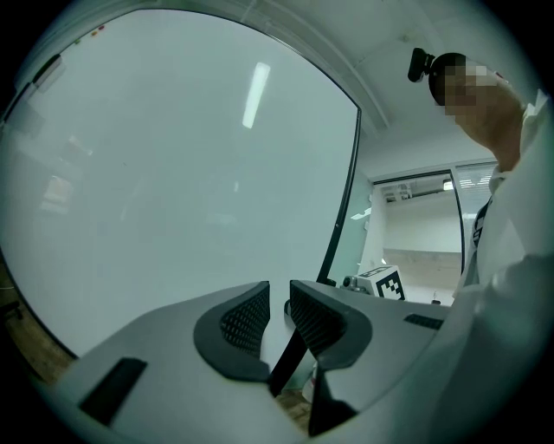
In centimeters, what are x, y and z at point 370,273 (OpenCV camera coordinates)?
(16.2, 9.4, 19.4)

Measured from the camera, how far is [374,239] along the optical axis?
204.3cm

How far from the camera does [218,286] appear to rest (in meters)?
0.19

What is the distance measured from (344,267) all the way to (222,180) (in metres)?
1.13

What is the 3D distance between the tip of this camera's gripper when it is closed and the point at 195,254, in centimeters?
14.9

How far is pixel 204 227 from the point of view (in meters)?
0.18

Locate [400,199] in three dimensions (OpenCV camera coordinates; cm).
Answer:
(281.0, -50.1, 237.3)

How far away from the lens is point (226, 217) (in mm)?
200

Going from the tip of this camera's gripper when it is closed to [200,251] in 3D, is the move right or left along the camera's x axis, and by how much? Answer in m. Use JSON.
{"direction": "left", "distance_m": 0.128}

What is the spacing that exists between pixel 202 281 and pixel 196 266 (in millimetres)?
26

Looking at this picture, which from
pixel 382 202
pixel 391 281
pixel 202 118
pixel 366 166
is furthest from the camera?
pixel 382 202

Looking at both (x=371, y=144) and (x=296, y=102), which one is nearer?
(x=296, y=102)

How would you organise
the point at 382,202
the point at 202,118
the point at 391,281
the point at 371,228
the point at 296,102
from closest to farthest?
the point at 391,281
the point at 202,118
the point at 296,102
the point at 371,228
the point at 382,202

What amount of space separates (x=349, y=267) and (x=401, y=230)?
7.899 feet

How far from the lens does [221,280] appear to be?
0.19m

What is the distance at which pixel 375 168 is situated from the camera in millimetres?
1357

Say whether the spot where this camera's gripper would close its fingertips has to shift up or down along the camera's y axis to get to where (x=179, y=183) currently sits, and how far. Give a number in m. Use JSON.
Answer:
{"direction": "up", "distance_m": 0.109}

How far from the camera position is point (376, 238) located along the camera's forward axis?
213.3 centimetres

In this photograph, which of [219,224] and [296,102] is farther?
[296,102]

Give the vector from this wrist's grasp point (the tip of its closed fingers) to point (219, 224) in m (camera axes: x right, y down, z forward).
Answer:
(-0.102, -0.048, 0.084)

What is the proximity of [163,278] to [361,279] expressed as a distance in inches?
12.17

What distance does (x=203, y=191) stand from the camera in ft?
0.60

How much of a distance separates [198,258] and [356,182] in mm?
1423

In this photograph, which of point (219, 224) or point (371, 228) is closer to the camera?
point (219, 224)

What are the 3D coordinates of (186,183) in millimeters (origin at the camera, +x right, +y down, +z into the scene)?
(-140, -56, 170)

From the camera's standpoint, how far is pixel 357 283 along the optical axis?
0.20 meters

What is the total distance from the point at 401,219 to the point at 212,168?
3.58 meters
